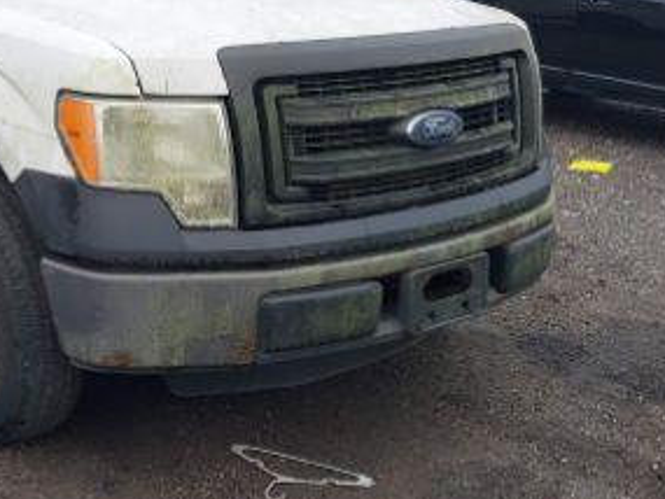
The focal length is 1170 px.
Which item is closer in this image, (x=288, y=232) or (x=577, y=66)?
(x=288, y=232)

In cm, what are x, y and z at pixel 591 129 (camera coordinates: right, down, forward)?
(185, -87, 863)

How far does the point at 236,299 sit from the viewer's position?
2941mm

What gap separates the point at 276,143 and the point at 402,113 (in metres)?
0.42

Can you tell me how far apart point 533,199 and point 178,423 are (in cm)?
131

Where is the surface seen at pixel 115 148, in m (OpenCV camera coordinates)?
(-0.54, -0.25, 2.85)

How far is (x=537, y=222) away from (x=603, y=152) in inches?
172

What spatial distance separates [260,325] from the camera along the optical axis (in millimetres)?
2975

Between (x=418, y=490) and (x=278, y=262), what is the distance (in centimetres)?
90

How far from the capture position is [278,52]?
9.88 ft

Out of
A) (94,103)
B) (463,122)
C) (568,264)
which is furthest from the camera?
(568,264)

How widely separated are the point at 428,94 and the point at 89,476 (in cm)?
146

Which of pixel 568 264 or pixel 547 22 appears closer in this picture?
pixel 568 264

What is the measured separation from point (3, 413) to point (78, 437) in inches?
13.6

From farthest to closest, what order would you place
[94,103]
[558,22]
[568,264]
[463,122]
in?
[558,22] → [568,264] → [463,122] → [94,103]

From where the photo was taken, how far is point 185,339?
2.95 m

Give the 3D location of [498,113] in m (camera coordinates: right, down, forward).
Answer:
(0.50, -0.42, 3.62)

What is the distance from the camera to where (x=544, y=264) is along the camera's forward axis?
3779mm

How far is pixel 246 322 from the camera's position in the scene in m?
2.97

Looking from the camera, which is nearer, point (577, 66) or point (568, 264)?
point (568, 264)

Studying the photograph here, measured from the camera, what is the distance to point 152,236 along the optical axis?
2.88 metres

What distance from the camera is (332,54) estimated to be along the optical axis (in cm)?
308

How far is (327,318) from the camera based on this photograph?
3.05 metres
